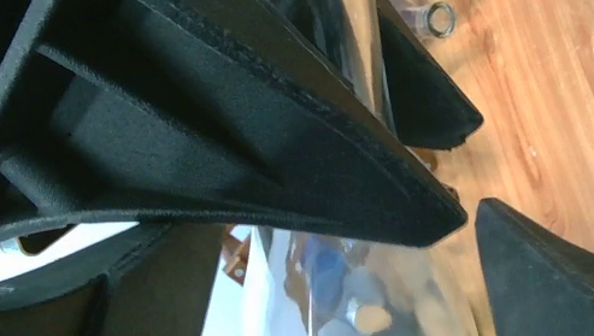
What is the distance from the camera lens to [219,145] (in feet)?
0.336

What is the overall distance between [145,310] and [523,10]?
0.411m

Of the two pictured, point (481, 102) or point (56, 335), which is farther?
point (481, 102)

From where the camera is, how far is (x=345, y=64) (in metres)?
0.101

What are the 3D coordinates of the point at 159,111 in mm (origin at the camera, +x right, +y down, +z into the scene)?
(-25, -11, 99)

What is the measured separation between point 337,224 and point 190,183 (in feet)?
0.105

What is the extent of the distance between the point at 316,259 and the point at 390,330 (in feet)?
0.095

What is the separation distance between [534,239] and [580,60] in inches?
12.70

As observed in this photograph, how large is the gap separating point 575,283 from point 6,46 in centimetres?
11.7

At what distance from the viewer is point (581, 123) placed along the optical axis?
372 mm

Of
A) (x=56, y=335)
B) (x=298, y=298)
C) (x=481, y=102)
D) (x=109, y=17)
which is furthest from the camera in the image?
(x=481, y=102)

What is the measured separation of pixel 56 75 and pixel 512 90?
0.413 metres

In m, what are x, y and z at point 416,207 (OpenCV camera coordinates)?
(0.023, 0.007, 0.097)

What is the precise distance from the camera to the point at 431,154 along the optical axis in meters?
0.574

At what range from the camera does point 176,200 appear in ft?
0.372

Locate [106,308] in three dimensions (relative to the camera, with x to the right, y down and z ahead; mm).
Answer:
(-29, 22, 85)

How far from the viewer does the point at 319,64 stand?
0.092 metres

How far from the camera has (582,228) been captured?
38.6 cm

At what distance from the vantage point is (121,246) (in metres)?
0.103

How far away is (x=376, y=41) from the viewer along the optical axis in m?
0.106

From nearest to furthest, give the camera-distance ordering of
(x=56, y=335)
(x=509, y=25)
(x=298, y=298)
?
(x=56, y=335)
(x=298, y=298)
(x=509, y=25)

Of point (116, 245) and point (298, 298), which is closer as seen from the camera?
point (116, 245)

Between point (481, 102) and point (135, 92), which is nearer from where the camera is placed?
point (135, 92)
